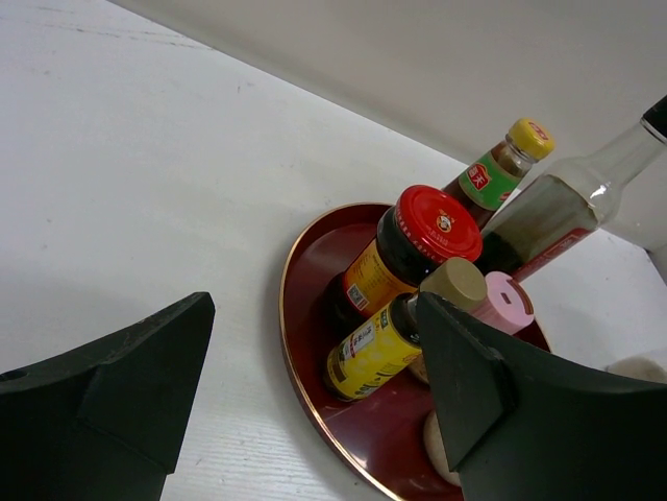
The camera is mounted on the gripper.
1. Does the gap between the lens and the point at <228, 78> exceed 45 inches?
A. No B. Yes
A. No
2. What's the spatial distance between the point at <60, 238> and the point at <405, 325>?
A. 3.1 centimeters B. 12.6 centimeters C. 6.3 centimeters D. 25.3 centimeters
D. 25.3 centimeters
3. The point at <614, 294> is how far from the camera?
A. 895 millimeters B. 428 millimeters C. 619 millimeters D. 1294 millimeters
C. 619 millimeters
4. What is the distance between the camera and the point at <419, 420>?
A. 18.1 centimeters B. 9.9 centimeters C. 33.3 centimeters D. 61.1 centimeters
C. 33.3 centimeters
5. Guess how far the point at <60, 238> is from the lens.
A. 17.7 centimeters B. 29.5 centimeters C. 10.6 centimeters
B. 29.5 centimeters
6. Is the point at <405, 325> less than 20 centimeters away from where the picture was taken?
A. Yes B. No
B. No
